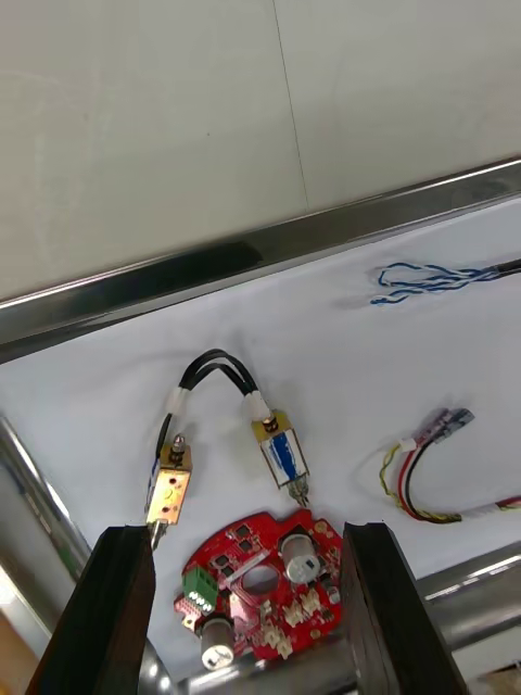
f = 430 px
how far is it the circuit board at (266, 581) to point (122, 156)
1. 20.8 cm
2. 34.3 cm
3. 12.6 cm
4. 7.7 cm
1
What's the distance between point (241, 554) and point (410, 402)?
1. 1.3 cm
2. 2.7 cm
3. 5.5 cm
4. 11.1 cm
4
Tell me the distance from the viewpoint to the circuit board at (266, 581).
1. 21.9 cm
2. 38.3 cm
1
